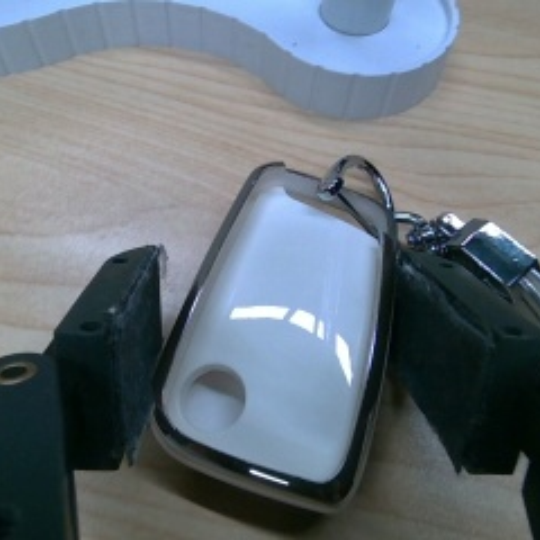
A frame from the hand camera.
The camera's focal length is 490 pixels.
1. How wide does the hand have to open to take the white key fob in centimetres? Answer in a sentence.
The white key fob has a width of 4.0 centimeters.
